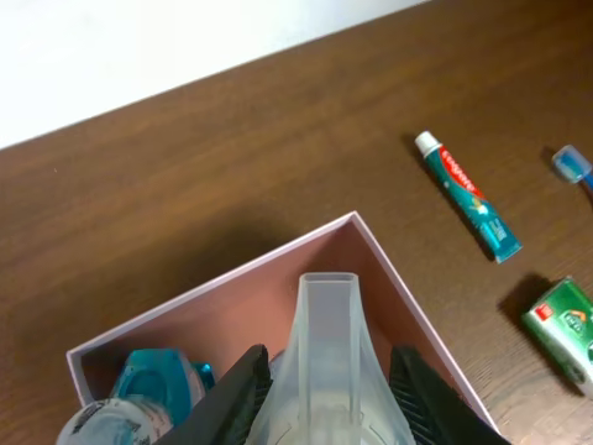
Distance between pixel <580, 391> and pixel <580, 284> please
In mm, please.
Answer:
97 millimeters
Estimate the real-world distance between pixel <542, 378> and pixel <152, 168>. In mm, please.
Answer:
395 millimeters
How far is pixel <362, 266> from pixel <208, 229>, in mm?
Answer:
146 millimeters
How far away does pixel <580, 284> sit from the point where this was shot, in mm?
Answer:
354 millimeters
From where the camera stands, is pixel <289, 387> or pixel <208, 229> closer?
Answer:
pixel <289, 387>
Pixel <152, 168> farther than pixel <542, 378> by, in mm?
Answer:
70 millimeters
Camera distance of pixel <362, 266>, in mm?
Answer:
300 millimeters
